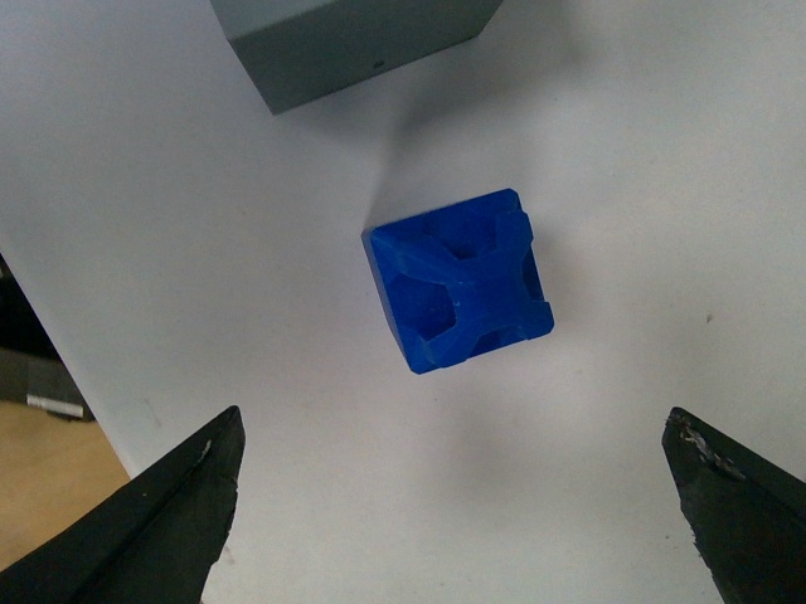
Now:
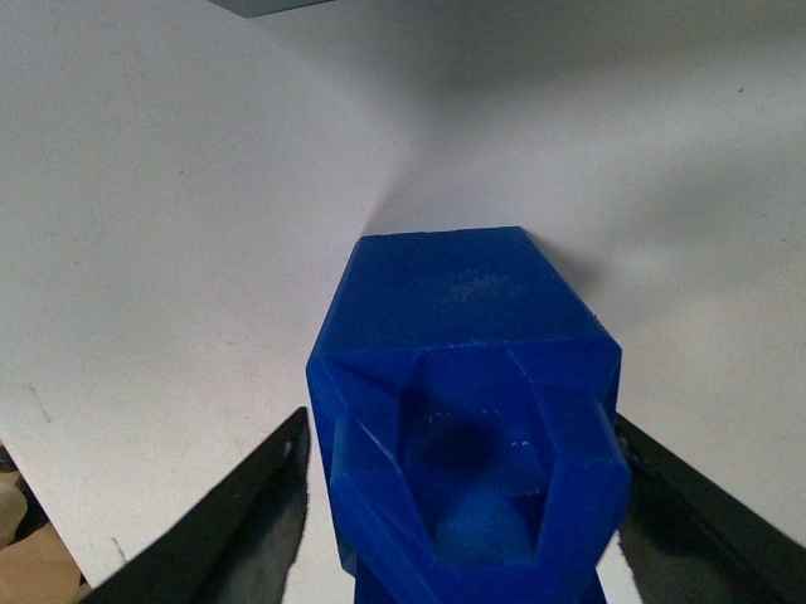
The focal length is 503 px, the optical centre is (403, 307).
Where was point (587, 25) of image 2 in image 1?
[466, 84]
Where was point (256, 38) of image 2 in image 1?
[283, 124]
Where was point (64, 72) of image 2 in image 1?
[169, 166]
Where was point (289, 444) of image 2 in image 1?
on the gripper
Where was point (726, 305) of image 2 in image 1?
[602, 228]
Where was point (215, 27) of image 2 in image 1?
[259, 123]
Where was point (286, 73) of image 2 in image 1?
[303, 141]
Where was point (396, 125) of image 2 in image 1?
[372, 157]
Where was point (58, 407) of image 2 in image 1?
[166, 410]
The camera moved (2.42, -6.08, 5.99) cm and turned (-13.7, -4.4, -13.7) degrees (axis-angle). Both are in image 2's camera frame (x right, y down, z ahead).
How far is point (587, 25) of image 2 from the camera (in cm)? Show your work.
In image 1: (466, 84)
Lens distortion: small
Without the rotation = (466, 84) rotated by (13.7, 4.4, 13.7) degrees = (594, -54)
Parallax in y = -54 - 25 = -79 px
Pixels from centre = -54 - 307 = -361 px
Depth = (focal length * move down - pixels from centre * move ahead) / parallax = (503 * (-6.08) - (-361) * 5.99) / (-79) = (-3058.24 - (-2162.39)) / (-79) = -895.85 / (-79) = 11.3 cm
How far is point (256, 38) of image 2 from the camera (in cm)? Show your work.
In image 1: (283, 124)
Lens distortion: small
Without the rotation = (283, 124) rotated by (13.7, 4.4, 13.7) degrees = (377, -47)
Parallax in x = 377 - 256 = 121 px
Pixels from centre = 377 - 403 = -26 px
Depth = (focal length * move right - pixels from centre * move ahead) / parallax = (503 * 2.42 - (-26) * 5.99) / 121 = (1217.26 - (-155.74)) / 121 = 1373 / 121 = 11.3 cm
